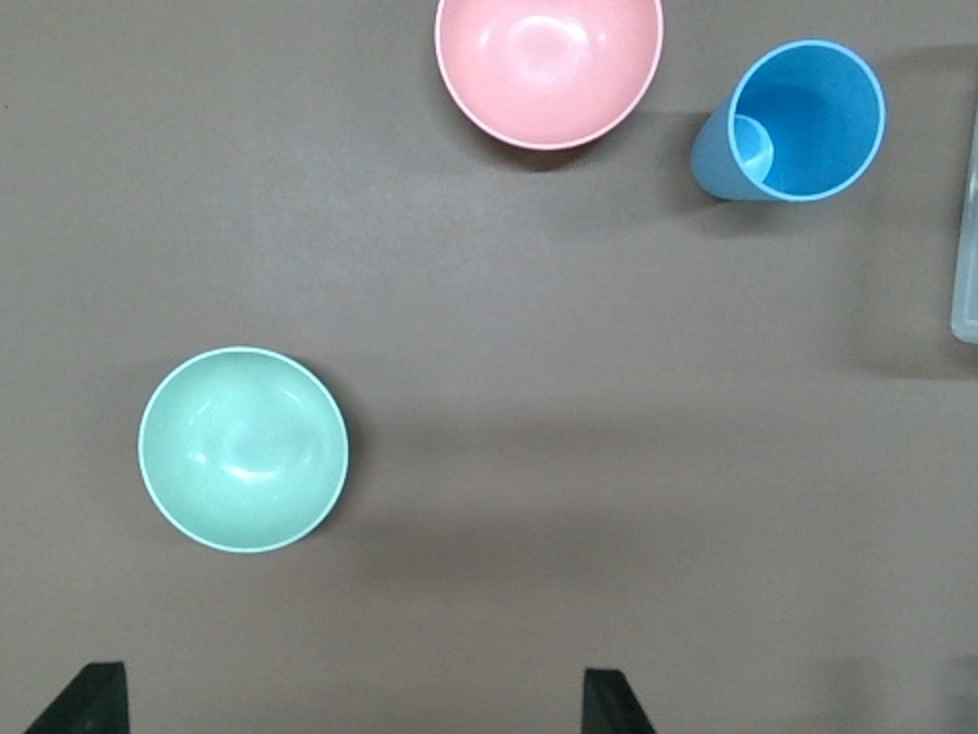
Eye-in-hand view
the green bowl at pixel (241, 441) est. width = 13.6 cm
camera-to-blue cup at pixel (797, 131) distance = 47.6 cm
